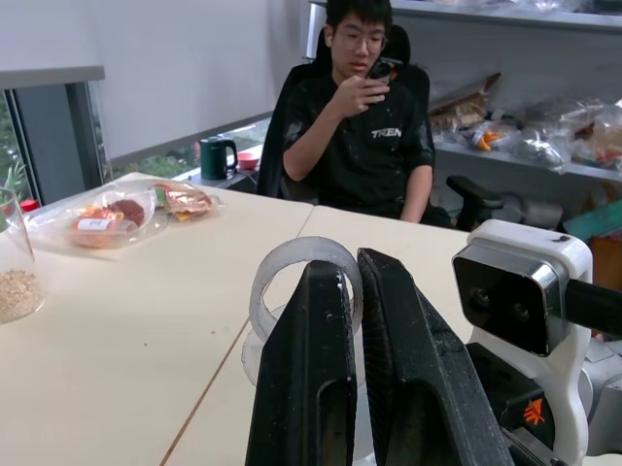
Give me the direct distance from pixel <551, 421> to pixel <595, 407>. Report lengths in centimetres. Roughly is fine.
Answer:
5
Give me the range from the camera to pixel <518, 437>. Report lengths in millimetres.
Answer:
148
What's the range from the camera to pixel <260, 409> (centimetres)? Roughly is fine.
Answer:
6
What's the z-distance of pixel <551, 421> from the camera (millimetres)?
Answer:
164
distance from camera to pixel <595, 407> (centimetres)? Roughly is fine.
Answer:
19
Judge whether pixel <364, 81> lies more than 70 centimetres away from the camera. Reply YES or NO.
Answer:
YES
